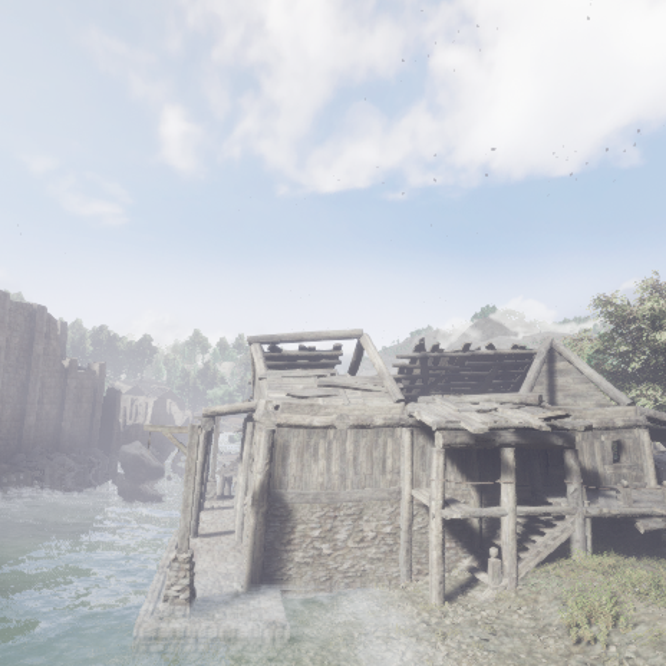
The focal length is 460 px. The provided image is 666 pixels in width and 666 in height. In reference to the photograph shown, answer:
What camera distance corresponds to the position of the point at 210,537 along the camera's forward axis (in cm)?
1833

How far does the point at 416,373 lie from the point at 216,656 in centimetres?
1557

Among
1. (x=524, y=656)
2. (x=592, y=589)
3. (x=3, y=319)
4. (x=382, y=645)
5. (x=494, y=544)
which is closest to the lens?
(x=524, y=656)

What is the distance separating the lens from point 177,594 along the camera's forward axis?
1153 centimetres

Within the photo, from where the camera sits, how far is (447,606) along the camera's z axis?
1269cm

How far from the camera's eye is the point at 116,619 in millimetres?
12442

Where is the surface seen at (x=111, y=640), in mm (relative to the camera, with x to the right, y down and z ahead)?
(-5891, 8221, 11048)

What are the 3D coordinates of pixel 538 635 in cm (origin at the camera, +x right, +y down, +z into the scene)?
(507, 753, 1092)

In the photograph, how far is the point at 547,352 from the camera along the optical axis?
71.7 feet

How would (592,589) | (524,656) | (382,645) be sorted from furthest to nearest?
(592,589)
(382,645)
(524,656)

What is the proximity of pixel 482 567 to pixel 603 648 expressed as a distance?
5.64 meters

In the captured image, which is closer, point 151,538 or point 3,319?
point 151,538

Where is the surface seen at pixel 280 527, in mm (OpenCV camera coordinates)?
(-1725, 6426, 14289)

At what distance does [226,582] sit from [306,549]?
2.80m

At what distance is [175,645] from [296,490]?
18.1 ft

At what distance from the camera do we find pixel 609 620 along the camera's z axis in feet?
33.9

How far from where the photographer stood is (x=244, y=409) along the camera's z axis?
19277 millimetres

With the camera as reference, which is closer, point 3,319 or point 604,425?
point 604,425

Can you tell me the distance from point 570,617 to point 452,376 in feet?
44.1

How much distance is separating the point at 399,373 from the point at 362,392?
656 cm

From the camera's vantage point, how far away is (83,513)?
1003 inches

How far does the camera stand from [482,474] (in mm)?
16163
